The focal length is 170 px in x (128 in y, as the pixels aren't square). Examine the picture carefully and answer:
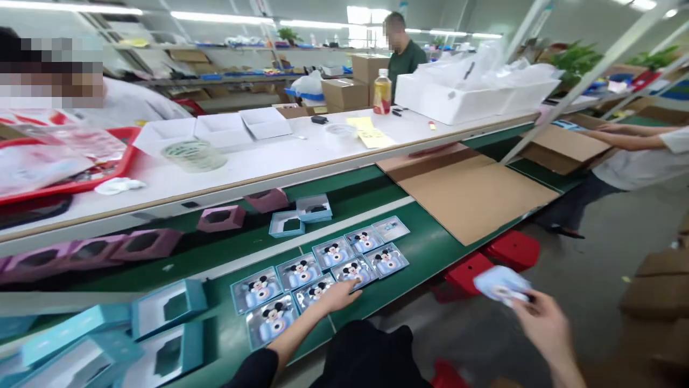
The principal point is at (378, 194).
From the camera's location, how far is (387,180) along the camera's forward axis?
1.08 meters

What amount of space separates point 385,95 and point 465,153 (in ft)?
2.92

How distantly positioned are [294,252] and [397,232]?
45.4 cm

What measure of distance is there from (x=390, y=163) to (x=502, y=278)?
963mm

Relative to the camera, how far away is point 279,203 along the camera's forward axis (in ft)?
2.83

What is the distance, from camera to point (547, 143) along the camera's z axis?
1.12 metres

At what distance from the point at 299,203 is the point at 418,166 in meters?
0.81

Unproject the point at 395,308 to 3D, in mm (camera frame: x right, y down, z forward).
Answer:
(120, 1069, 1189)

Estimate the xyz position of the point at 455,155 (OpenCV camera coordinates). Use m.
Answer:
(0.574, -0.381, 1.265)

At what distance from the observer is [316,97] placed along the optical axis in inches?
96.14

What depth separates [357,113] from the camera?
28.53 inches

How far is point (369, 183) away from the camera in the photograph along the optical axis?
105.0 cm

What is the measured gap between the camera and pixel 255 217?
0.89 metres

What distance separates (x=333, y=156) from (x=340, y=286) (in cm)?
46.7

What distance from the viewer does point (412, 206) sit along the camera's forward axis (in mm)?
868

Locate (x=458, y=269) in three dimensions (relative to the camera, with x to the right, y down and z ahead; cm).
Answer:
(46.4, 58.3, 97.8)

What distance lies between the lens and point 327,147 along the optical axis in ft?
1.64

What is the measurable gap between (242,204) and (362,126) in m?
0.72
